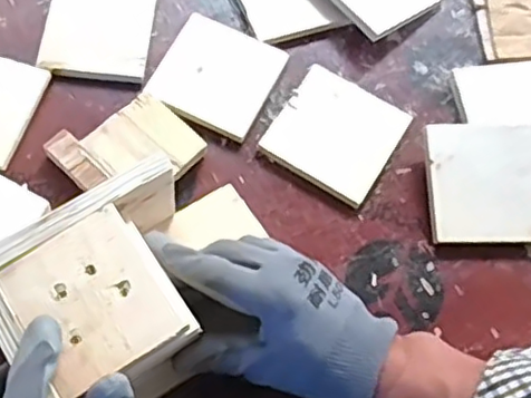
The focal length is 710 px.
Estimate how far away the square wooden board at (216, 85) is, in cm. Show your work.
Opposite edges: (167, 50), (265, 102)
True span ≈ 9.1 cm
Span in the image = sqrt((265 - 167)^2 + (102 - 50)^2) = 111 px
Depth = focal length * true span / span in the image = 710 * 9.1 / 111 = 58.2 cm
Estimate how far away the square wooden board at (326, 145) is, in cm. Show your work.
Opposite edges: (284, 104), (386, 164)
True span ≈ 9.3 cm
Span in the image = sqrt((386 - 284)^2 + (164 - 104)^2) = 118 px
Depth = focal length * true span / span in the image = 710 * 9.3 / 118 = 56.0 cm
